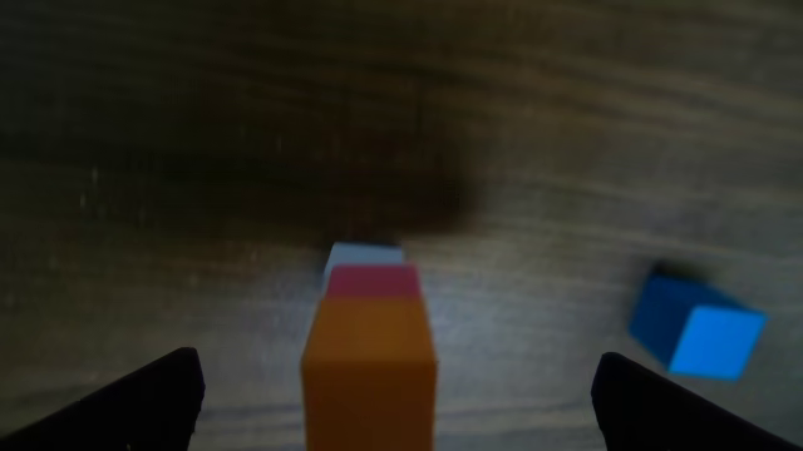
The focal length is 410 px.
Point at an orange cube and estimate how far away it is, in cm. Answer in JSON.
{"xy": [369, 375], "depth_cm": 7.8}
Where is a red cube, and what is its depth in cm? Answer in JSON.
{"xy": [373, 282], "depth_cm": 10.8}
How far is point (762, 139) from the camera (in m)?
0.144
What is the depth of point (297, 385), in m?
0.166
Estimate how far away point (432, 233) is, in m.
0.150
